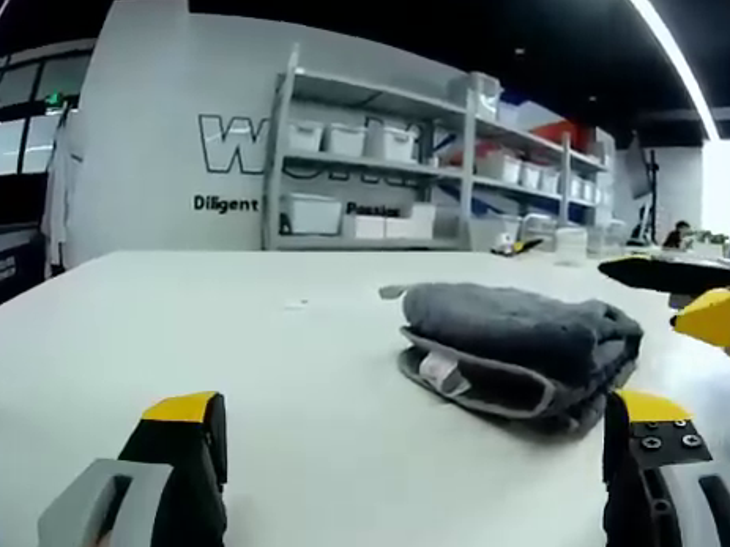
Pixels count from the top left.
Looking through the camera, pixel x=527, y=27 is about 213.8 centimetres away.
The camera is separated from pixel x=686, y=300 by 17.1 centimetres.
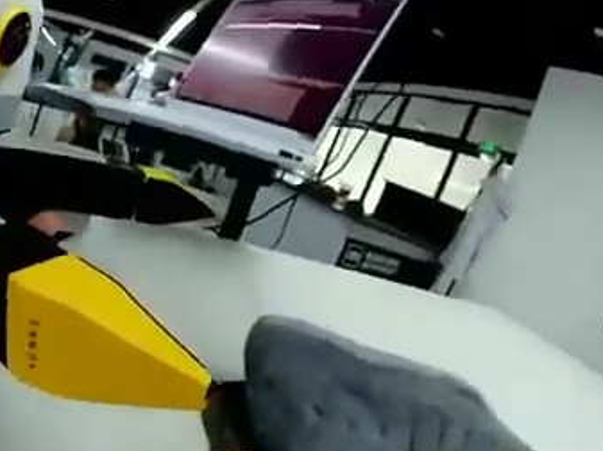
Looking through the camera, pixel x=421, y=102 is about 432.0 centimetres away.
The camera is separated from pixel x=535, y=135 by 239.2 centimetres.
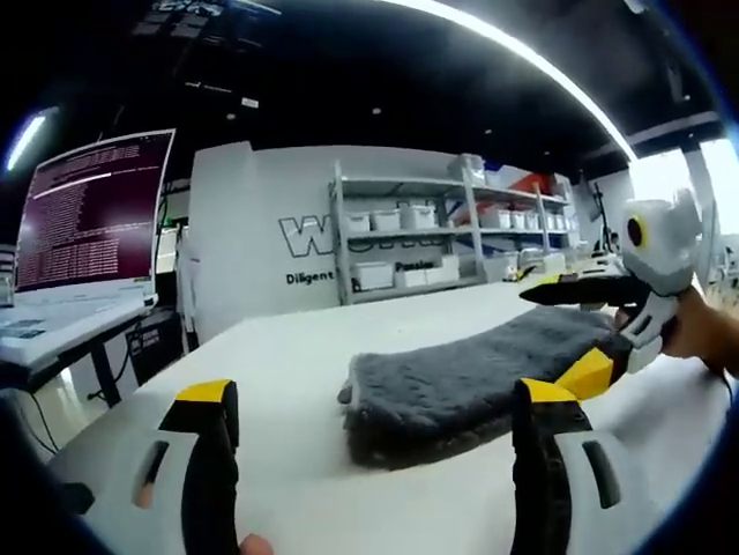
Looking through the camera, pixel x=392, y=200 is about 298.2 centimetres away.
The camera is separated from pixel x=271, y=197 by 253.8 centimetres.
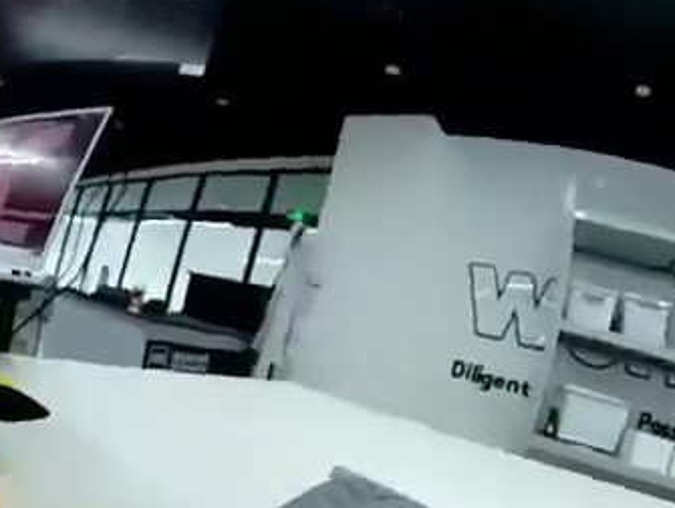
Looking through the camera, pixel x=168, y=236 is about 480.2 centimetres away.
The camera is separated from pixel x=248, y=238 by 427.7 centimetres.
